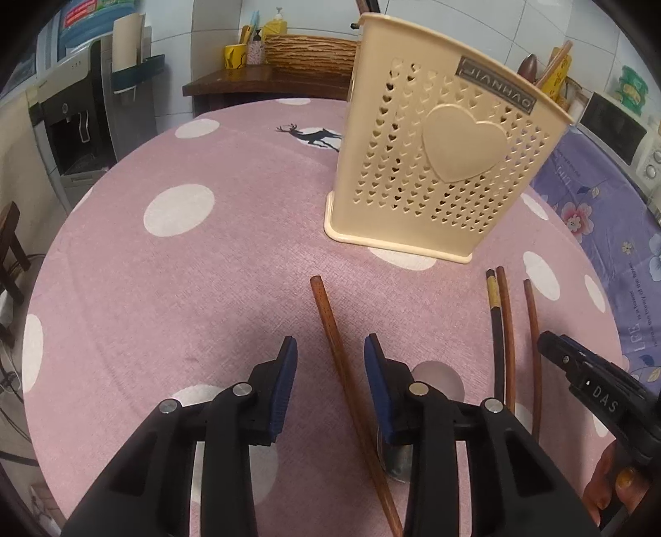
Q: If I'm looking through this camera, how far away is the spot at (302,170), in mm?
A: about 241 mm
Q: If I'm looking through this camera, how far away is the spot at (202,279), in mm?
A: about 152 mm
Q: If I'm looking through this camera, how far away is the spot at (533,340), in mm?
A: about 164 mm
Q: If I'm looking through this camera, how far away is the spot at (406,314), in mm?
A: about 161 mm
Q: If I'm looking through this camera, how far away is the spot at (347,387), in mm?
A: about 127 mm
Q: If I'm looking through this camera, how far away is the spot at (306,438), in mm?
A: about 109 mm
